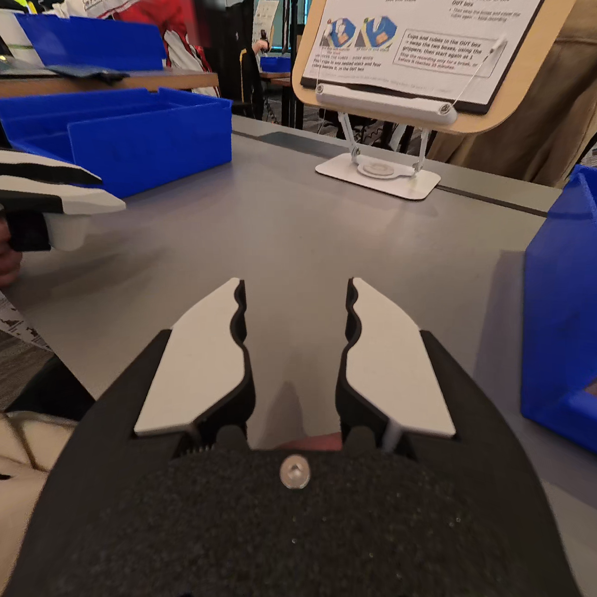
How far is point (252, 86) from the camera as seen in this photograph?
53.55 inches

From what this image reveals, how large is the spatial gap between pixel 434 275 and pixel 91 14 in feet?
4.241

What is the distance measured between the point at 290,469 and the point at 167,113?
1.610ft

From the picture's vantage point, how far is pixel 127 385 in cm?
7.0

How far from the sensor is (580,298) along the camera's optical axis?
0.528ft

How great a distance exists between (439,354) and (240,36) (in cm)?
180.7

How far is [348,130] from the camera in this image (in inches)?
19.20

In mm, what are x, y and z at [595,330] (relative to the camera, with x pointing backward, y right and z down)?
(-135, 160, 17)

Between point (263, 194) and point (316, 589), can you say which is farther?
point (263, 194)

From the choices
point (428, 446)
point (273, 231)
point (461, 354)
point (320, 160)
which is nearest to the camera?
point (428, 446)

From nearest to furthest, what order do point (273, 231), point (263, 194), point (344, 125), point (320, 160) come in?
point (273, 231) < point (263, 194) < point (344, 125) < point (320, 160)

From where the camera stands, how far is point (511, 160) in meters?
1.168

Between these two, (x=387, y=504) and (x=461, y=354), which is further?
(x=461, y=354)

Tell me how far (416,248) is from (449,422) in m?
0.308

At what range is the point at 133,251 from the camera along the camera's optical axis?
29.5cm

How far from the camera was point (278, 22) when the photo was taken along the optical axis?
4190mm

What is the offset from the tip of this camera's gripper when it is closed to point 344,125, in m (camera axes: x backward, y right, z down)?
(-0.321, 0.087, -0.311)

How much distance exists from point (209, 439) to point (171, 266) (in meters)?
0.254

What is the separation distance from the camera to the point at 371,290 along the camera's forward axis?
0.374ft

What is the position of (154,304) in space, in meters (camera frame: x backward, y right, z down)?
(-0.239, -0.138, 0.006)

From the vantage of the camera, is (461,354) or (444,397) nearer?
(444,397)

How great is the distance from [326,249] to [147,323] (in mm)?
212

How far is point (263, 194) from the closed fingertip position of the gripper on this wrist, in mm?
332

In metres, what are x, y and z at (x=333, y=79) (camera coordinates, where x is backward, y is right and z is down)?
(-0.396, 0.055, -0.346)

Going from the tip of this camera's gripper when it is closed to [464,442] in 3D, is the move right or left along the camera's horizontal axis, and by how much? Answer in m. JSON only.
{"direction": "right", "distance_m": 0.039}

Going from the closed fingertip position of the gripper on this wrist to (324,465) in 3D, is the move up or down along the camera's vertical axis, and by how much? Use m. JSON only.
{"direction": "down", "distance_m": 0.043}

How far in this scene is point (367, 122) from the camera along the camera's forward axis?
2.569 meters
